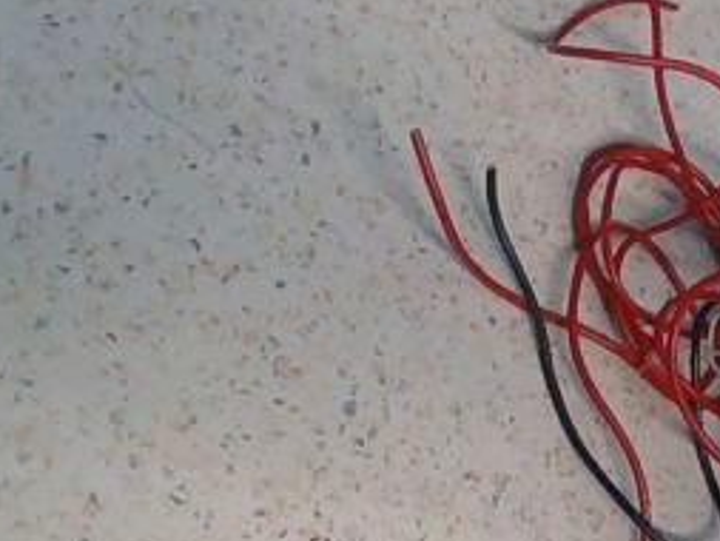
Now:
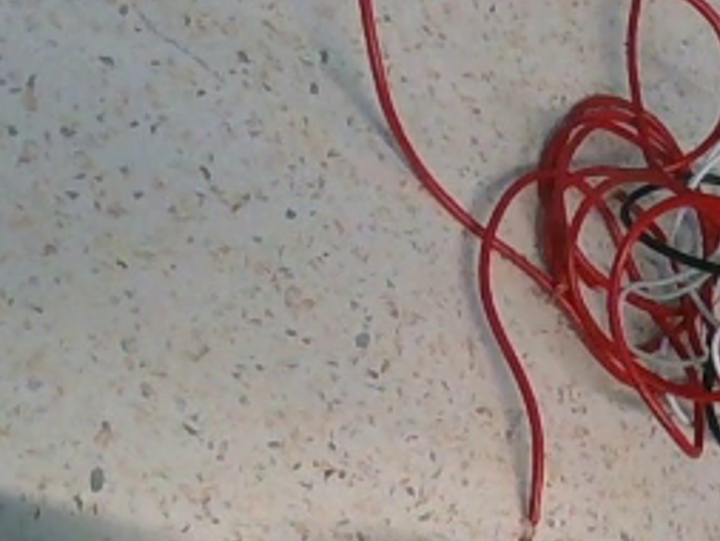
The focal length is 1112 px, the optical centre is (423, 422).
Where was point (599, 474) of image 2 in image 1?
[586, 537]
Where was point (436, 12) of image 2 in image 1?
[428, 82]
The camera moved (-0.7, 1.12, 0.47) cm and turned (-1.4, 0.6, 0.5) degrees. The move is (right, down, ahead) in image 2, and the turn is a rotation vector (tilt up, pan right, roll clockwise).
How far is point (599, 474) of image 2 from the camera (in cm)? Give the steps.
Match in image 1: (586, 537)
Lens distortion: small
Without the rotation = (586, 537) rotated by (1.4, -0.6, -0.5) degrees = (575, 508)
Disparity in y = 508 - 474 = 34 px
Pixels from centre = 508 - 422 = 86 px
Depth = (focal length * move down - pixels from centre * move ahead) / disparity = (1112 * 1.12 - 86 * 0.47) / 34 = (1245.44 - 40.42) / 34 = 1205.02 / 34 = 35.4 cm
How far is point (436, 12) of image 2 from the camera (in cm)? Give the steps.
Match in image 1: (428, 82)
Lens distortion: small
Without the rotation = (428, 82) rotated by (1.4, -0.6, -0.5) degrees = (413, 52)
Disparity in y = 52 - 12 = 40 px
Pixels from centre = 52 - 422 = -370 px
Depth = (focal length * move down - pixels from centre * move ahead) / disparity = (1112 * 1.12 - (-370) * 0.47) / 40 = (1245.44 - (-173.9)) / 40 = 1419.34 / 40 = 35.5 cm
